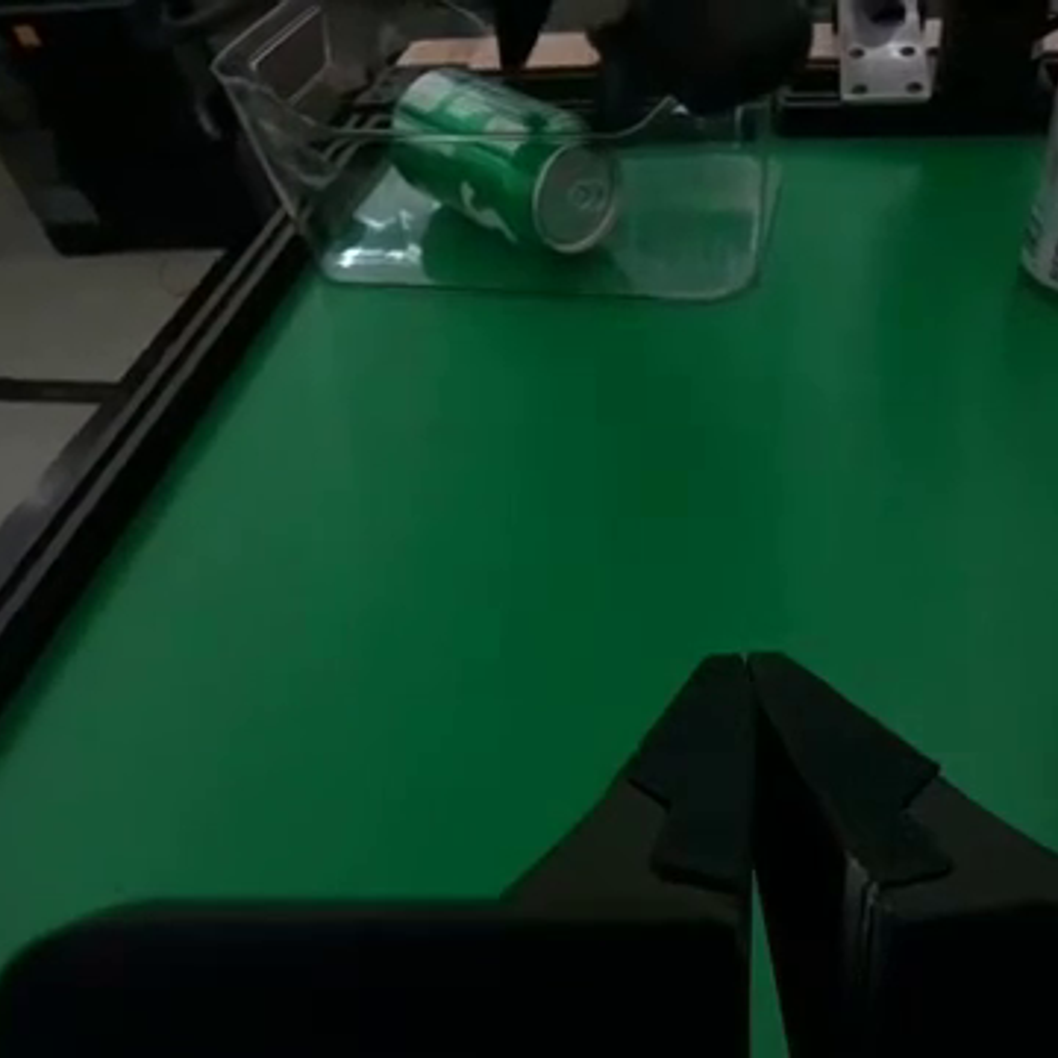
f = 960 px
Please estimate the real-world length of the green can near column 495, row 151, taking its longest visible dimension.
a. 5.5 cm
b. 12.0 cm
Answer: b
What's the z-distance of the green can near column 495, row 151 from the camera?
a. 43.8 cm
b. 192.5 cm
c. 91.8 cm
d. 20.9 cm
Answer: a
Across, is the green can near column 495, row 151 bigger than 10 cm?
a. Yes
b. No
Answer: b
